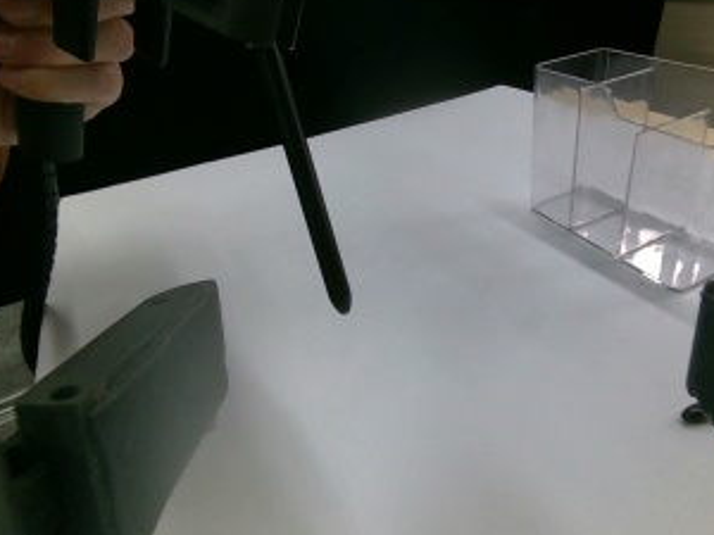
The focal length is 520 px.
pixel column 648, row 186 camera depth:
255 mm
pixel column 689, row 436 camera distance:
195 mm
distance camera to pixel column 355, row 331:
283 mm
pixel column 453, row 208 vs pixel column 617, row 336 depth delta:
133 mm
